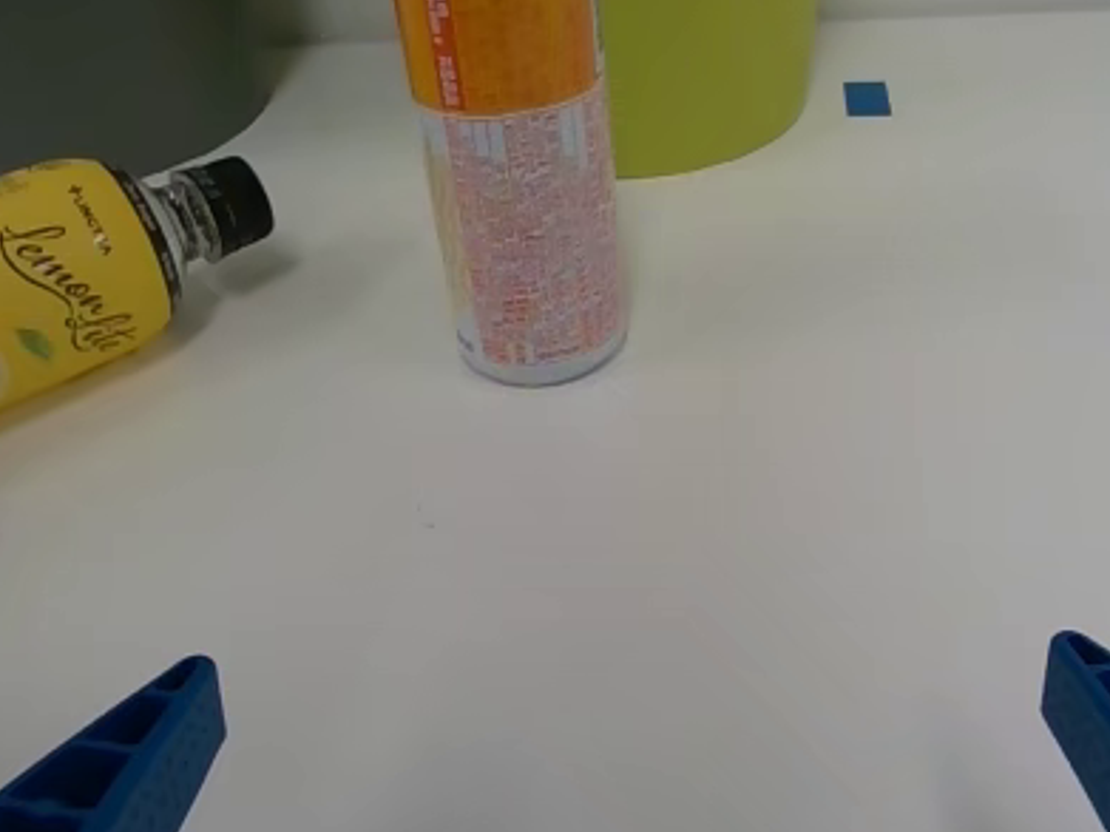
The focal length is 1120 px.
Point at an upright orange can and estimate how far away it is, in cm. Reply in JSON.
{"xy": [518, 134], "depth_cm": 28.3}
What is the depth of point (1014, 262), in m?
0.37
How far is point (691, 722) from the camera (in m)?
0.23
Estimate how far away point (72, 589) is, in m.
0.28
